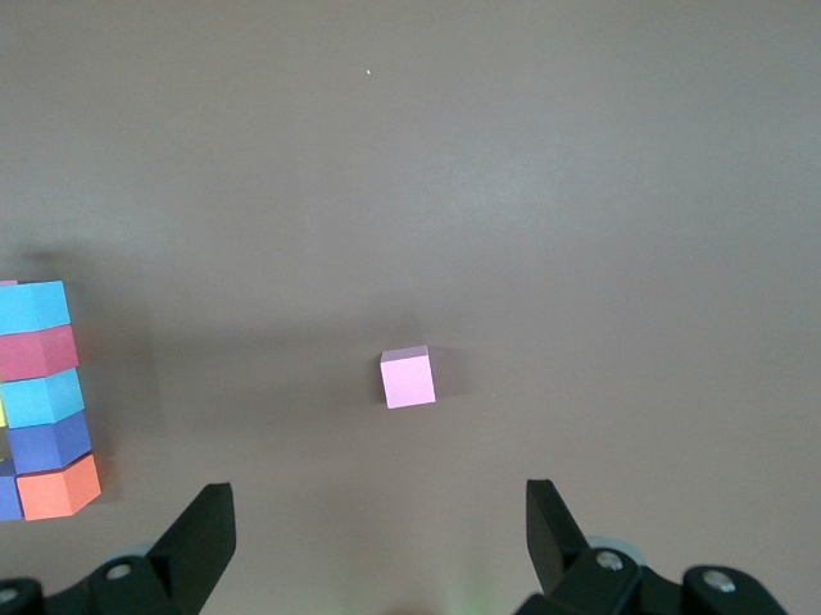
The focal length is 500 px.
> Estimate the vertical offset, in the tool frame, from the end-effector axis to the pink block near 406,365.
60 millimeters down
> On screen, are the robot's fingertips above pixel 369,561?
Yes
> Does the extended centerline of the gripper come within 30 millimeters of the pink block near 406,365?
No
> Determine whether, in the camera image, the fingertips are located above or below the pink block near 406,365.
Below
